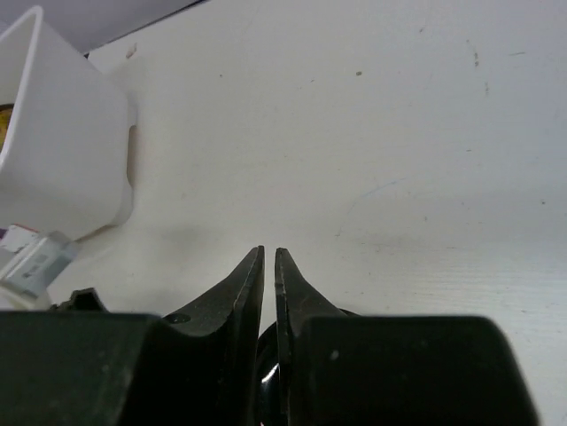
Judging by eye, the point at column 282, row 125 is 398 millimetres from the camera.
The distance between the lens and the point at column 280, row 162 is 381 millimetres.
Of the point at column 76, row 212 and the point at column 373, row 90, the one farther from the camera is the point at column 76, row 212.
